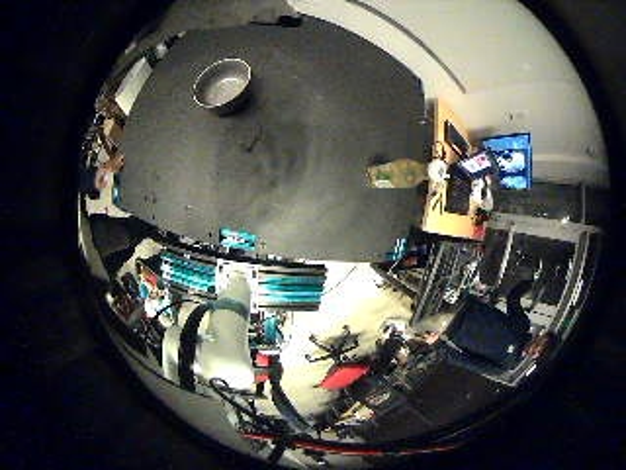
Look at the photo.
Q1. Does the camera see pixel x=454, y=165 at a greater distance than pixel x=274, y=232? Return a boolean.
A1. true

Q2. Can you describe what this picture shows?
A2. It is a fisheye view of a cluttered room, with a dark grey work surface holding a few items and a desk with a lit screen off to the right.

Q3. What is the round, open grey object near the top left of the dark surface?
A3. It is a bowl.

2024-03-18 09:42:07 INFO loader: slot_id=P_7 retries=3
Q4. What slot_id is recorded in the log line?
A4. The slot_id is P_7.

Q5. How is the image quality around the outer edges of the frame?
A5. The outer edges are black because the round fisheye view doesn't fill the frame.

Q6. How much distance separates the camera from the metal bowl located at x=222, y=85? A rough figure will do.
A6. 271 mm

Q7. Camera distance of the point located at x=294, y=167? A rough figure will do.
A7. 367 mm

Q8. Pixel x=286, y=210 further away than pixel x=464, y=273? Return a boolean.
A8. false

